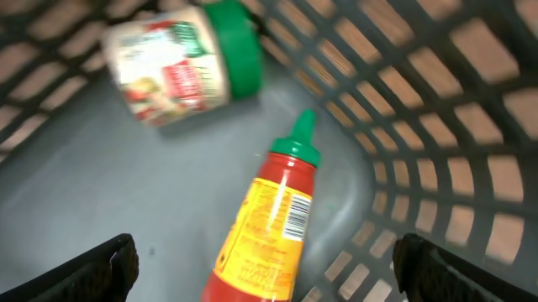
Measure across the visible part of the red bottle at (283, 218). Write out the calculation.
Actual size ≈ 4.6 cm
Edges: (244, 201), (306, 228)
Size in pixels = √((306 − 244)² + (228 − 201)²) = 68 px
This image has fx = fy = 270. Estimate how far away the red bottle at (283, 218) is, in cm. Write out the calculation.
Depth = focal length × actual size ÷ size in pixels = 270 × 4.6 ÷ 68 = 18.3 cm
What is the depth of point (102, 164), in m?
0.201
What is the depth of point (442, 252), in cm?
7.6
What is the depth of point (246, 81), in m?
0.177
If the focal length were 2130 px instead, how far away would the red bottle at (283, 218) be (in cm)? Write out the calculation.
Depth = focal length × actual size ÷ size in pixels = 2130 × 4.6 ÷ 68 = 144.1 cm
